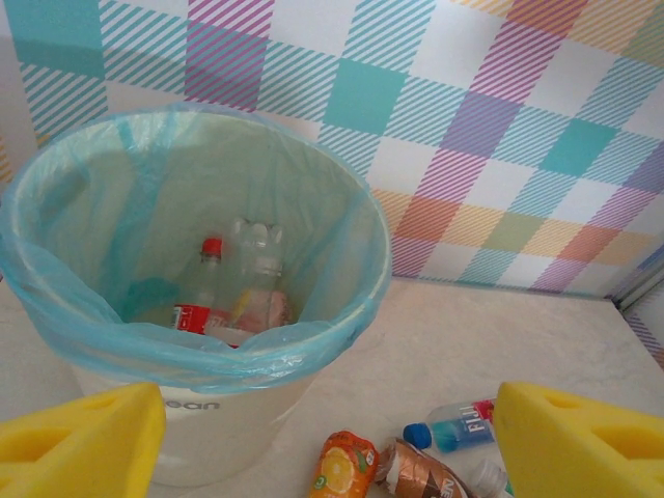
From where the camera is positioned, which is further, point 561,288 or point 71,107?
point 561,288

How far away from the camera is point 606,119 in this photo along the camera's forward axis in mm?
585

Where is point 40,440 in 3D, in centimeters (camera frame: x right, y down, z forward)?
(-5.0, 3.3, 7.0)

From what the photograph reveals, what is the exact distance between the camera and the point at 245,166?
0.423 metres

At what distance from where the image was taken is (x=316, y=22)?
0.453 metres

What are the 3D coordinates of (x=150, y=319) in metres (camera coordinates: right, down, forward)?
(-0.216, 0.085, 0.500)

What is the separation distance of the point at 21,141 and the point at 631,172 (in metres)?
0.900

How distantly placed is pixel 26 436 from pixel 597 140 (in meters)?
0.736

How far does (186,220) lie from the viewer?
17.84 inches

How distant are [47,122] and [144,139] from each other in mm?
231

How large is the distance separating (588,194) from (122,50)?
0.724 metres

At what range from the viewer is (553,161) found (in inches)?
24.73

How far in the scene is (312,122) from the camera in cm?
53.9

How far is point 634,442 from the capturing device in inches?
2.75

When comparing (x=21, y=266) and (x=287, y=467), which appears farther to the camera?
(x=287, y=467)

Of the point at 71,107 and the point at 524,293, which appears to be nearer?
the point at 71,107

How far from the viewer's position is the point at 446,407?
52.2cm

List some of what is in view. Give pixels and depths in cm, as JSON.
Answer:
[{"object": "orange-labelled bottle", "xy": [344, 464], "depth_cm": 42.7}]
